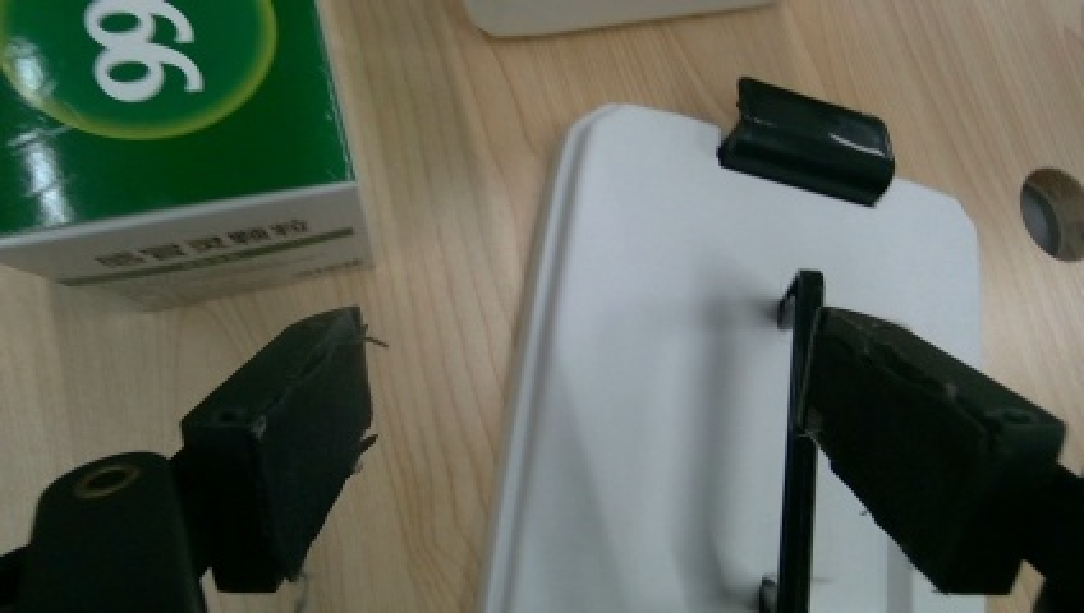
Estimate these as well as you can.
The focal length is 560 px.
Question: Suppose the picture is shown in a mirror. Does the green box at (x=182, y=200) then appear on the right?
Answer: Yes

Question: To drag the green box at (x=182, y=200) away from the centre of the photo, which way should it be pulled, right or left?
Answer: Left

